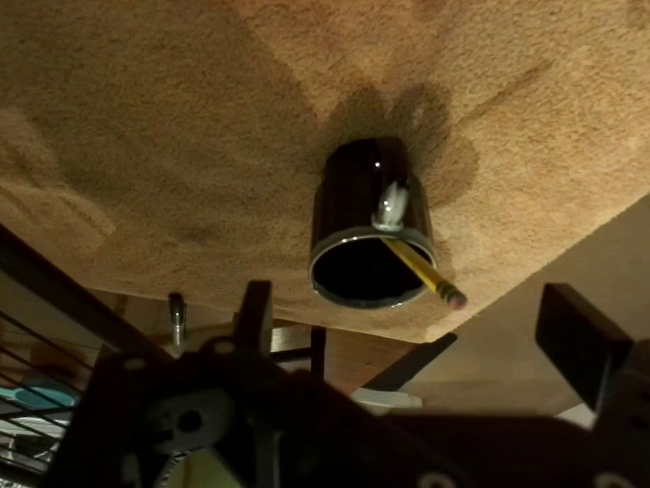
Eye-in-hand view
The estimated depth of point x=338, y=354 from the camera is 55.9 cm.
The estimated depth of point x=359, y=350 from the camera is 55.2 cm.
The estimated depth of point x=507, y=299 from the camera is 176.6 cm.
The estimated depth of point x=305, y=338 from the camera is 52.6 cm.
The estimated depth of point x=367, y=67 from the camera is 27.2 cm.
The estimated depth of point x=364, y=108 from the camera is 29.3 cm.
